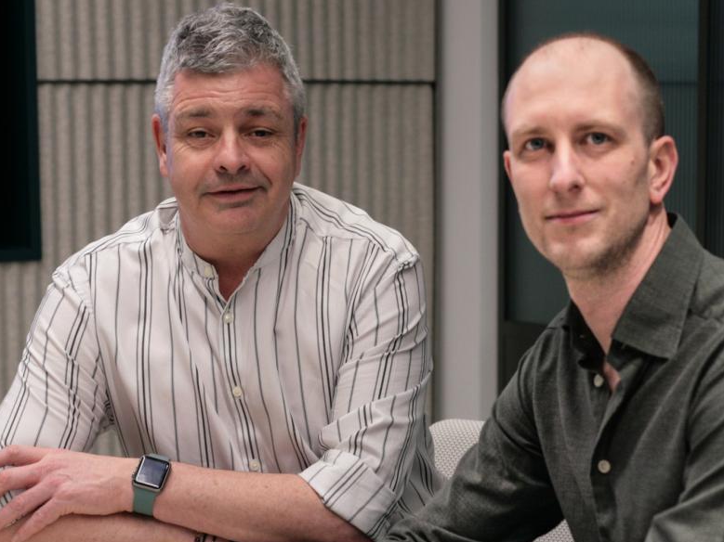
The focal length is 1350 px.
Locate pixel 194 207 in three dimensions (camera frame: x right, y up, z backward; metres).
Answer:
(-0.28, 0.11, -2.30)

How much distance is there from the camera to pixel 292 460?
7.75 ft

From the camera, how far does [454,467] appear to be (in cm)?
234

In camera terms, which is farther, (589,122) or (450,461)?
(450,461)

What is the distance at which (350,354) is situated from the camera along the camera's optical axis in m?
2.28

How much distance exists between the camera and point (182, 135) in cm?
230

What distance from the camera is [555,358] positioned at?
1767mm

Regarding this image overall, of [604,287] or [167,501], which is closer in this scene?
[604,287]

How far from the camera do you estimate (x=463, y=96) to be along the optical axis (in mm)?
4472

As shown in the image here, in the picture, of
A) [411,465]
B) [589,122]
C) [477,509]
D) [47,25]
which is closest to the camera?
[589,122]

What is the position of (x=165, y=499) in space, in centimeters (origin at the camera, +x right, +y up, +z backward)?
(-29, -34, -203)

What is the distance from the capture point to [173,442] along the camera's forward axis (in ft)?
7.72

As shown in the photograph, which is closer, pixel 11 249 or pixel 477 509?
pixel 477 509

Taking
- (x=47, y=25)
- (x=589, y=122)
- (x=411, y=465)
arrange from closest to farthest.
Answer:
(x=589, y=122), (x=411, y=465), (x=47, y=25)

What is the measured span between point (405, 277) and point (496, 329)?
85.7 inches

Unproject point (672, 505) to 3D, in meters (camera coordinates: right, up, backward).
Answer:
(0.35, -0.27, -1.55)

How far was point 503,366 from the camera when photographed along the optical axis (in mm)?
4443

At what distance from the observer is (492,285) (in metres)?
4.48

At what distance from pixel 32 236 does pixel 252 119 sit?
1.86 metres

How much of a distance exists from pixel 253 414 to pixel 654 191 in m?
0.95

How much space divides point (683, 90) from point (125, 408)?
213cm

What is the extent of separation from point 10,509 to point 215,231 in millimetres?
586

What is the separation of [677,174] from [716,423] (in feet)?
8.28
